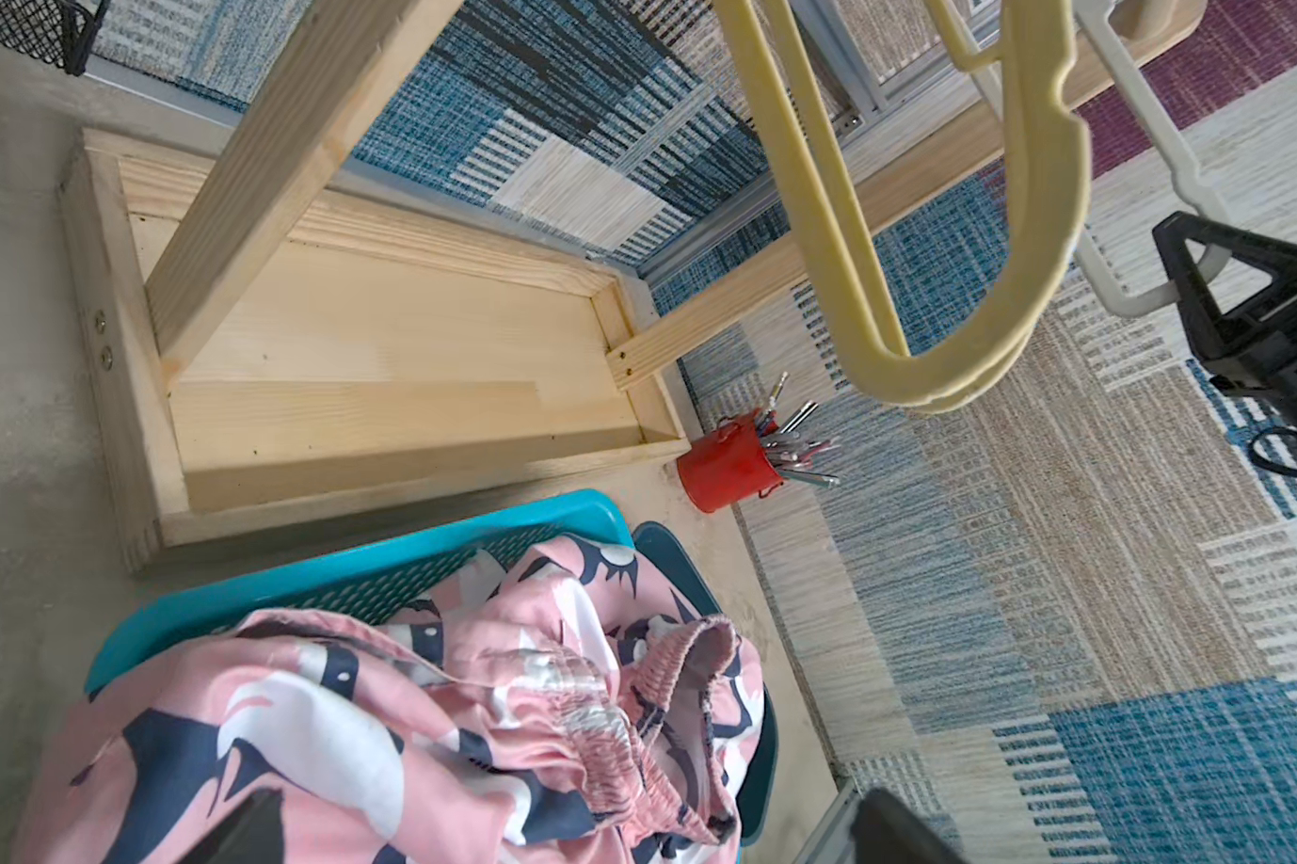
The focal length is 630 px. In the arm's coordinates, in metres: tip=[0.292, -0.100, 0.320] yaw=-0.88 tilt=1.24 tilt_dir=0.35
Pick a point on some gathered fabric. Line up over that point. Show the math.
Gathered fabric: at (500, 748)
Going straight down, the gripper lands at: (83, 857)
Error right in the image ≈ 0.089 m
Error up in the image ≈ 0.029 m
Image right, in the arm's axes = (cos(yaw), sin(yaw)) = (cos(-0.88), sin(-0.88)) = (0.637, -0.771)
Image up, in the arm's axes = (-sin(yaw), cos(yaw)) = (0.771, 0.637)
Move = error right × image right + error up × image up = 0.089 × (0.637, -0.771) + 0.029 × (0.771, 0.637) = (0.079, -0.050) m
New position = tip + move = (0.292, -0.100) + (0.079, -0.050) = (0.371, -0.150) m
Distance to move = √(0.079² + (-0.050)²) = 0.093 m
Lined up before the move (within 0.02 m)? 0.093 ≥ 0.02, so no
